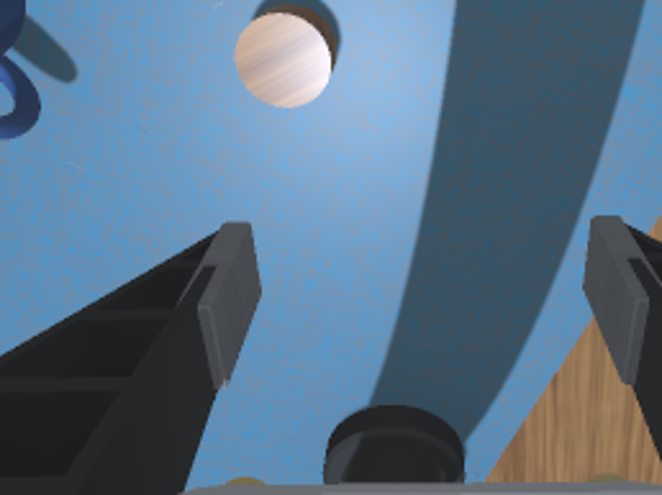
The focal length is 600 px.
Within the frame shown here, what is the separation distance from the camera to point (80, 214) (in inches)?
13.54

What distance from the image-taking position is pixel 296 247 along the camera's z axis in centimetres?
33.7

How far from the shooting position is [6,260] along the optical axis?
0.367m

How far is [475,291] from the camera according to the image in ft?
1.106

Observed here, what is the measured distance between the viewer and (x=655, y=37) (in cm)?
24.8

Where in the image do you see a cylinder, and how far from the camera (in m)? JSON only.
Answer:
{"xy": [286, 55], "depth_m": 0.257}
